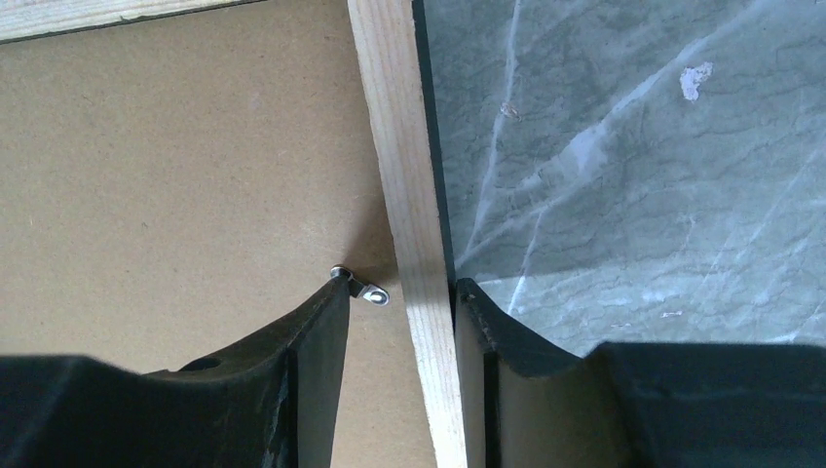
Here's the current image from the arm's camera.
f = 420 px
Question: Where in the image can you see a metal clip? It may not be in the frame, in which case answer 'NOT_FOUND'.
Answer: (370, 291)

